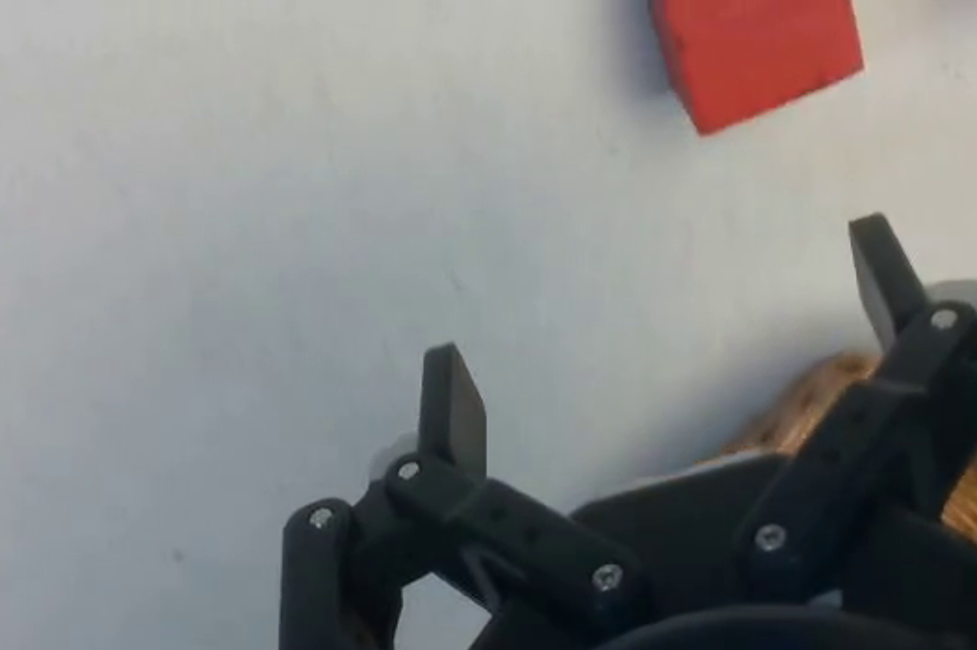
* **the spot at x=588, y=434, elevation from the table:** 0 mm
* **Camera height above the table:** 375 mm
